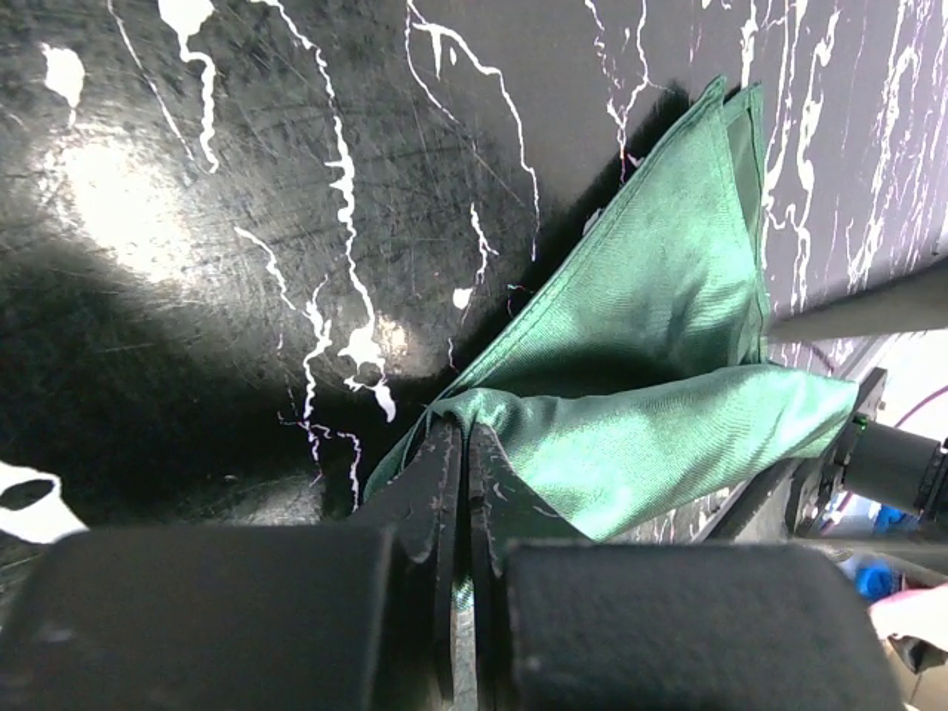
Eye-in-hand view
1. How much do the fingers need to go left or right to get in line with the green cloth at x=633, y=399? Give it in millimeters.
For the fingers to line up with the green cloth at x=633, y=399, the hand should shift 54 millimeters to the right.
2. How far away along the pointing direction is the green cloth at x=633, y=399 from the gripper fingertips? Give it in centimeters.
Looking down the gripper's axis, the fingertips are behind the green cloth at x=633, y=399 by 3.3 centimeters.
